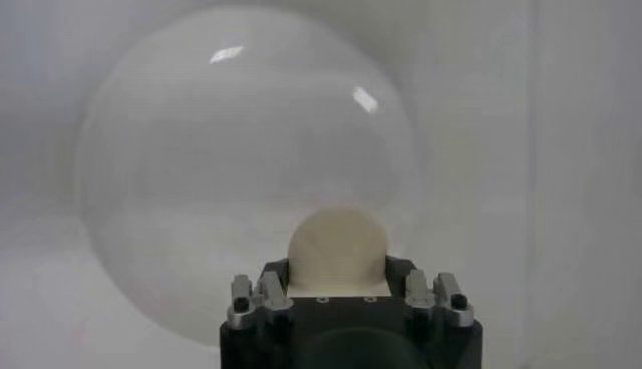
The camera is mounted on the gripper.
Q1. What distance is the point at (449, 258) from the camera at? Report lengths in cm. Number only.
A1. 39.9

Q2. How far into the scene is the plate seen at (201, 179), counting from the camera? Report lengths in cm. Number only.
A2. 30.6

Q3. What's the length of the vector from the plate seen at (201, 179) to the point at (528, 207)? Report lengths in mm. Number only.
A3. 407

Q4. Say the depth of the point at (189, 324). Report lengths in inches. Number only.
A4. 11.4

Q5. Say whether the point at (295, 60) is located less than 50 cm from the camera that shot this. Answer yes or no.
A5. yes

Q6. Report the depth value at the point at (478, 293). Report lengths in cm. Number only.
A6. 41.9

